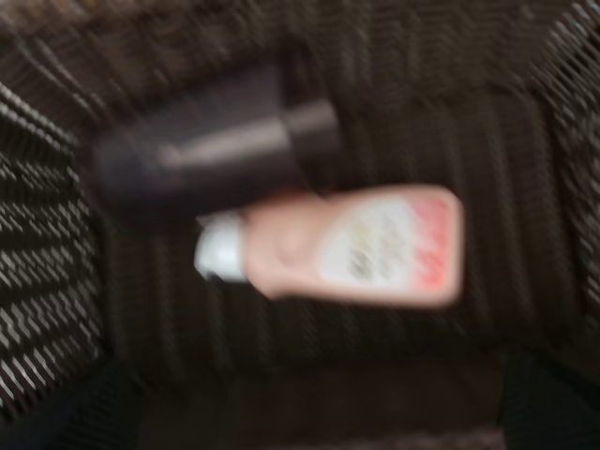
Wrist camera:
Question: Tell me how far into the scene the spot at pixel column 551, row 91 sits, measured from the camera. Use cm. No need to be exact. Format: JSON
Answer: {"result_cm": 26}

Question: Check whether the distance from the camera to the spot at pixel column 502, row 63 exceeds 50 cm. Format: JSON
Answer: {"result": false}

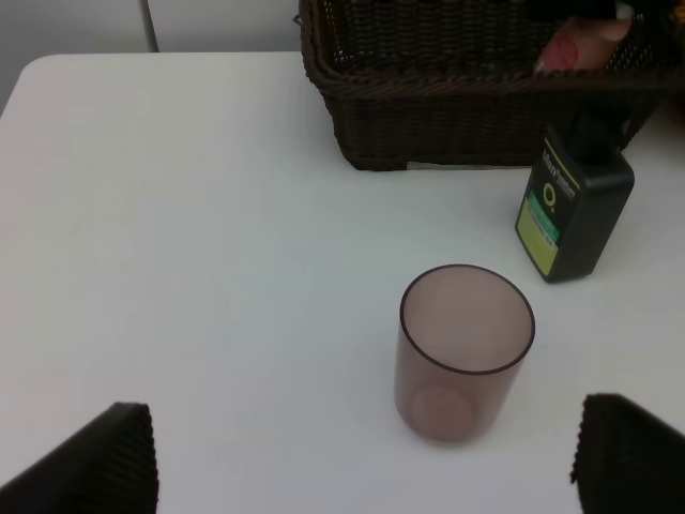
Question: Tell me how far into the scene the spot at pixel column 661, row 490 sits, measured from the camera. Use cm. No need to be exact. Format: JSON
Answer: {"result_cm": 9}

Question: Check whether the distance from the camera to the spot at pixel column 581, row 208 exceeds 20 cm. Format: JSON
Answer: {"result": true}

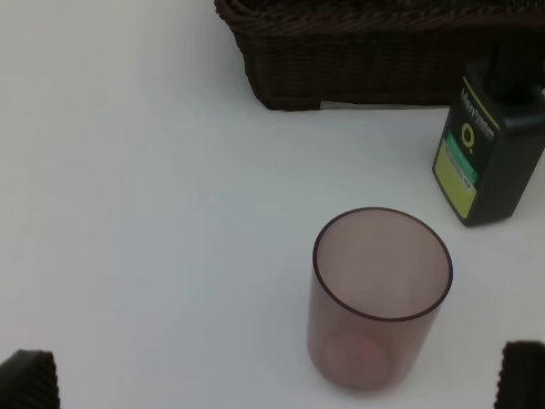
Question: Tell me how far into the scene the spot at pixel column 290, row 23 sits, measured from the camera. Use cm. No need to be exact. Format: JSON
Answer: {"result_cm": 45}

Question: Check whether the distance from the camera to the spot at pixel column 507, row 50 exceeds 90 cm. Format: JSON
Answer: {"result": false}

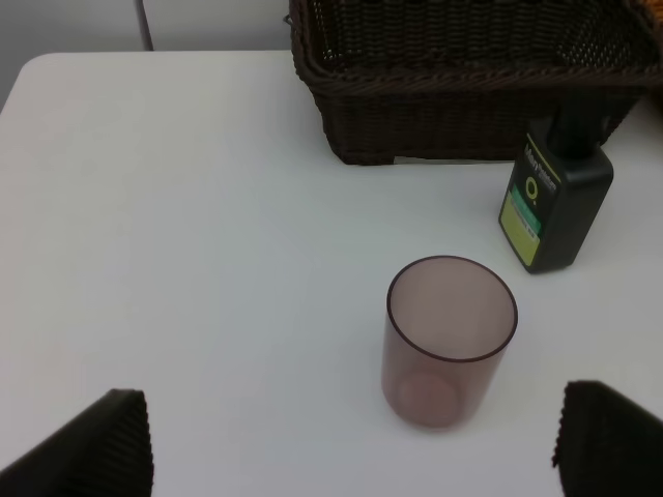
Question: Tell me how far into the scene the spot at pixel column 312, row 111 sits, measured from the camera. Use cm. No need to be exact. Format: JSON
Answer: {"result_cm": 58}

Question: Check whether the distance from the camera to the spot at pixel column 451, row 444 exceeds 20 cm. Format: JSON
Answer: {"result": true}

